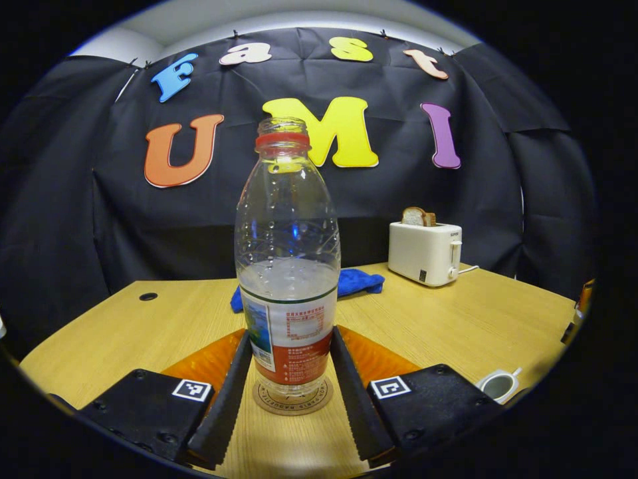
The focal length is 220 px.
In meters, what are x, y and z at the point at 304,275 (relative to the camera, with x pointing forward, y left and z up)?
(0.097, 0.006, -0.019)

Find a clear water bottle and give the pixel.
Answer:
(286, 267)

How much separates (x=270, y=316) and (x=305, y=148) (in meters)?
0.100

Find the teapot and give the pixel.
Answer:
(500, 384)

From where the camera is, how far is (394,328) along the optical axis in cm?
29.6

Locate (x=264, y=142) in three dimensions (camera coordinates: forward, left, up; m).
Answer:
(0.096, 0.027, 0.057)

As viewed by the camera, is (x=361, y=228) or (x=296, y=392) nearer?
(x=296, y=392)

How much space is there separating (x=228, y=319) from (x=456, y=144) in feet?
3.050

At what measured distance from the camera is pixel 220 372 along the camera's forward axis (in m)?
0.077

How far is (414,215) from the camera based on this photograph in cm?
51.3

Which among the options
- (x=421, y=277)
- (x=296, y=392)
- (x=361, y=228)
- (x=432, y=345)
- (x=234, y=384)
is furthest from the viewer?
(x=361, y=228)

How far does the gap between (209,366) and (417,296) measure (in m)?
0.423

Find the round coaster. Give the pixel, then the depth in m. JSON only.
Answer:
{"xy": [292, 399], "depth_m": 0.125}

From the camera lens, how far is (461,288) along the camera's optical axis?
1.346 ft

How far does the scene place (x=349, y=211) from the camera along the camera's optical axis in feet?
1.887

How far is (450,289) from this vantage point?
414 millimetres

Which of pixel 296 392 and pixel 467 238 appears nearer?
pixel 296 392

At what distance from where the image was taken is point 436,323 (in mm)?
292

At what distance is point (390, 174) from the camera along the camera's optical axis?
58.6cm

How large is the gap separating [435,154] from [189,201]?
0.795 meters
